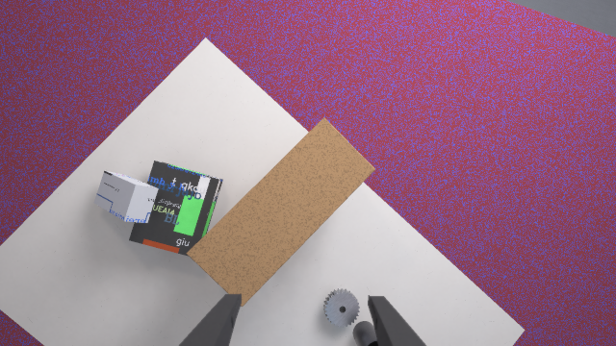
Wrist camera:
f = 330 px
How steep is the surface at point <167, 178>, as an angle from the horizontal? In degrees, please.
0 degrees
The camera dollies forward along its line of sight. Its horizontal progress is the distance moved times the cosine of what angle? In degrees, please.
84 degrees
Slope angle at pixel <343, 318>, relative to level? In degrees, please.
0 degrees
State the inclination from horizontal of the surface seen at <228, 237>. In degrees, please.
0 degrees
